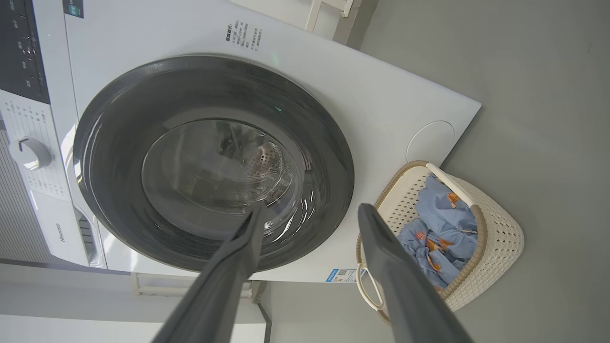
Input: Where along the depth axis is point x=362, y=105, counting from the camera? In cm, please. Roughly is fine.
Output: 41 cm
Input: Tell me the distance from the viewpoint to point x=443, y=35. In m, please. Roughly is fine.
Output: 0.62 m
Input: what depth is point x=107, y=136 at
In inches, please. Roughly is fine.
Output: 14 in
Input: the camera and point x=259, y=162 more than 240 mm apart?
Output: yes
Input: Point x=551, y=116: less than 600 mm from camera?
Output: yes
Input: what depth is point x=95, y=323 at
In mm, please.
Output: 1672 mm
